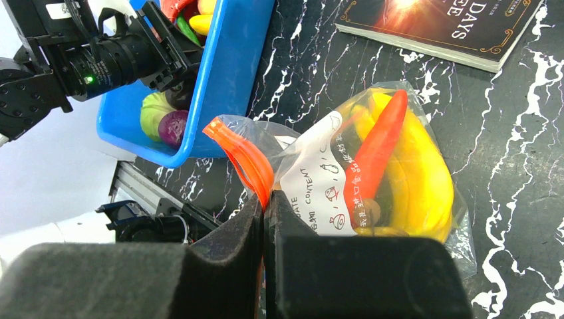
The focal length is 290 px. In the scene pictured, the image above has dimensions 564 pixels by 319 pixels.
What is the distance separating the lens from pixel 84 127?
651 millimetres

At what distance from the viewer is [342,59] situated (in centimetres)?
40.7

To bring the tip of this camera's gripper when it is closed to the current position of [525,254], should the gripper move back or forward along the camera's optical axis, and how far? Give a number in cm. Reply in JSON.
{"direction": "forward", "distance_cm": 11.8}

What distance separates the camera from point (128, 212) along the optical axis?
1.500ft

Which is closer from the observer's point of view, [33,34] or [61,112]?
[33,34]

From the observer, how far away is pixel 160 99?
1.727ft

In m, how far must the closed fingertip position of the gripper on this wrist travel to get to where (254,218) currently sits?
0.044

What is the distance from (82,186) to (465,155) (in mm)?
782

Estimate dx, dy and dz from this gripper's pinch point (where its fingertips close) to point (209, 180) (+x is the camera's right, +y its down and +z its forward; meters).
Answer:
(-0.128, 0.016, 0.386)

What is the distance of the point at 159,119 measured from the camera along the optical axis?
510mm

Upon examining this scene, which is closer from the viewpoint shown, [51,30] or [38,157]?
[51,30]

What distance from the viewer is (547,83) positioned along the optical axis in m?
0.274

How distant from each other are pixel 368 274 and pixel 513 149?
33.5 centimetres

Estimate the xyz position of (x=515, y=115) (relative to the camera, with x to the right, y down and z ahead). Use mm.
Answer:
(233, -47, 285)

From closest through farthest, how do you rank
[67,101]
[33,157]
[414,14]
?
[67,101]
[414,14]
[33,157]

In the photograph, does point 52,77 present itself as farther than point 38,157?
No

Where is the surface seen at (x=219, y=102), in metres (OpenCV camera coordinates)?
(-0.092, -0.088, 0.427)

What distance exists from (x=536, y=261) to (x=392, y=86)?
23.0 centimetres

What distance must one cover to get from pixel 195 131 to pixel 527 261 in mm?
391

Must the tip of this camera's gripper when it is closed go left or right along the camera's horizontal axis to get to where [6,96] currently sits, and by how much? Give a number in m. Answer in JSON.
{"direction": "left", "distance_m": 0.254}

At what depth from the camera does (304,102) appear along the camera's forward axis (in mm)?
434

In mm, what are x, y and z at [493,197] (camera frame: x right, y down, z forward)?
(212, 35, 287)

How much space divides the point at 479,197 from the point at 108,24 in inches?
19.50

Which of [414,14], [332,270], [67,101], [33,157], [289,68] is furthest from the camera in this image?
[33,157]

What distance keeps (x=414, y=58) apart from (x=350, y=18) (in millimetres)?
104

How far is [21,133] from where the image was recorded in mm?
294

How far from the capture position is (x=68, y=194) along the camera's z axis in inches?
26.40
